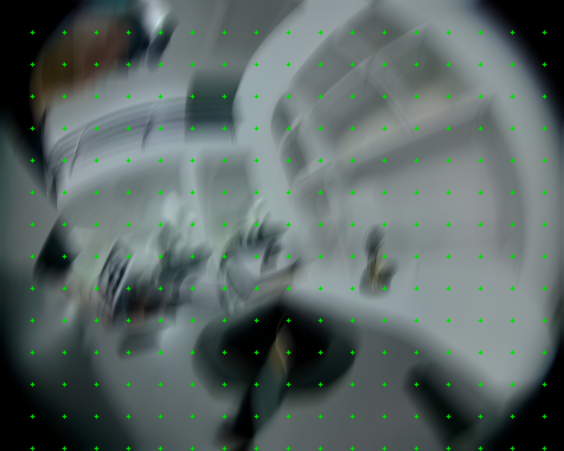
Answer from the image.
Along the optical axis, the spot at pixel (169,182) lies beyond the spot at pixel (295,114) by 1453 millimetres.
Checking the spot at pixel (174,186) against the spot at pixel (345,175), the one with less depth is the spot at pixel (345,175).
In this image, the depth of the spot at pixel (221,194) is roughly 3165 millimetres.
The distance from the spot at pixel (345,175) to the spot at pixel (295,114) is 447 millimetres.
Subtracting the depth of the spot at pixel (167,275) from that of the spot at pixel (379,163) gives 408 millimetres.
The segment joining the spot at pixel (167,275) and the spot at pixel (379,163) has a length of 908 millimetres.
